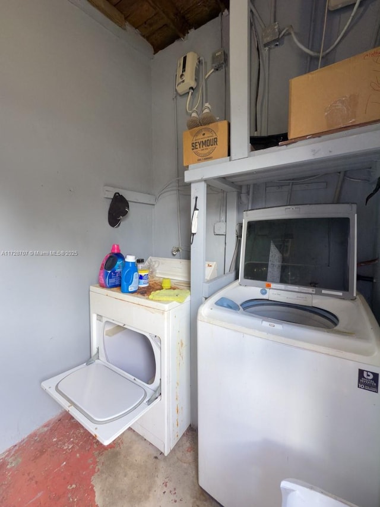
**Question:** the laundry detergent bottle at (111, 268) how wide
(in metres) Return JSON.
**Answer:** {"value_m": 0.16}

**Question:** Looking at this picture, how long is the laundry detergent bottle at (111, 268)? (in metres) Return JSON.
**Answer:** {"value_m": 0.31}

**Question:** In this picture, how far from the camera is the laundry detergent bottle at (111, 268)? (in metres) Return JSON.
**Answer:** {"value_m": 1.74}

